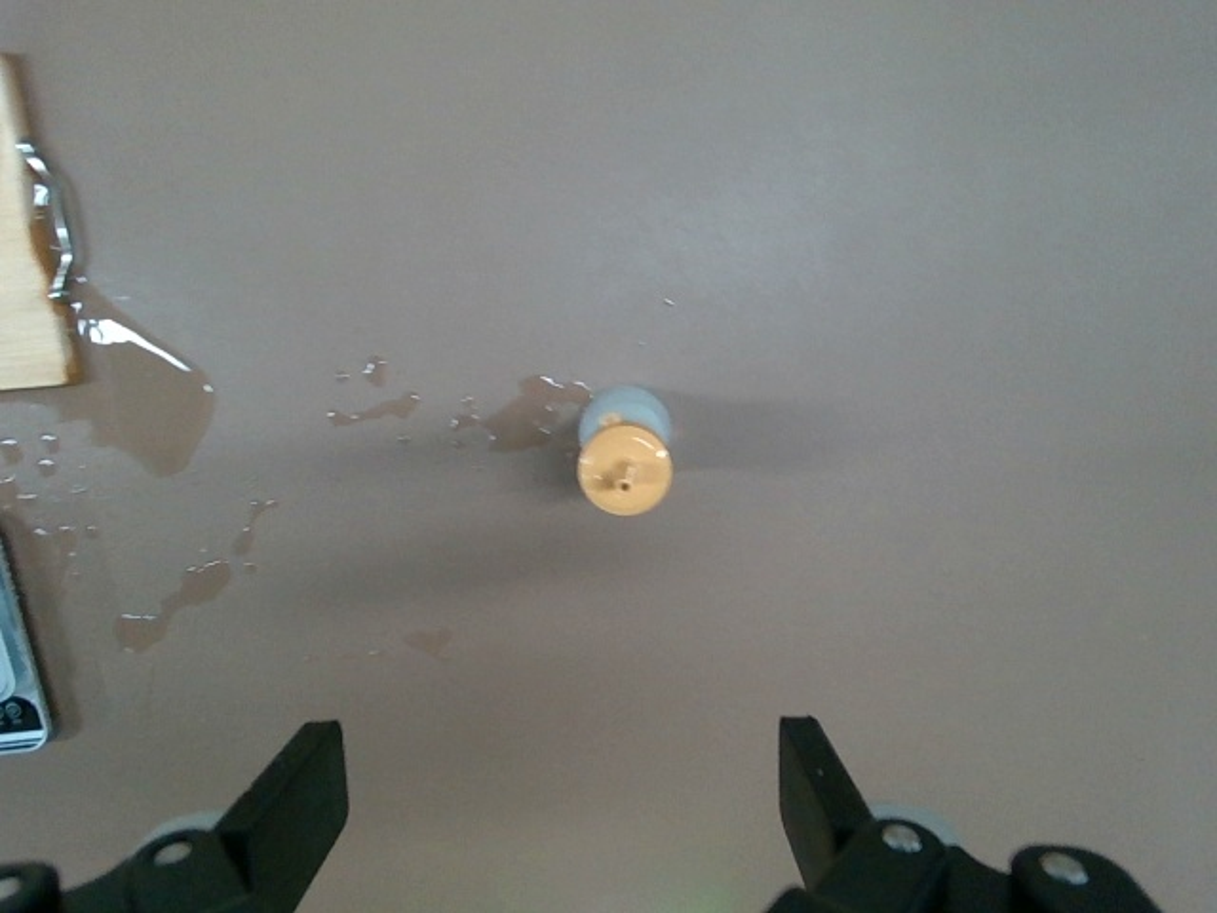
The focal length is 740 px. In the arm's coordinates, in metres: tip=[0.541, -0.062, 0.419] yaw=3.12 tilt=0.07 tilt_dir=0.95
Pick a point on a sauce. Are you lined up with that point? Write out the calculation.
Sauce: pixel (624, 457)
Where the gripper would land: (608, 482)
Gap right in the image: about 0.010 m
Gap up in the image: about 0.014 m
Image right, in the arm's axes = (cos(yaw), sin(yaw)) = (cos(3.12), sin(3.12)) = (-1.000, 0.022)
Image up, in the arm's axes = (-sin(yaw), cos(yaw)) = (-0.022, -1.000)
Move = gap right * image right + gap up * image up = 0.010 * (-1.000, 0.022) + 0.014 * (-0.022, -1.000) = (-0.010, -0.014) m
Target = tip + move = (0.541, -0.062) + (-0.010, -0.014) = (0.531, -0.076) m
Length of the move = sqrt((-0.010)^2 + (-0.014)^2) = 0.017 m
Lined up (within 0.02 m)? 0.017 < 0.02, so yes
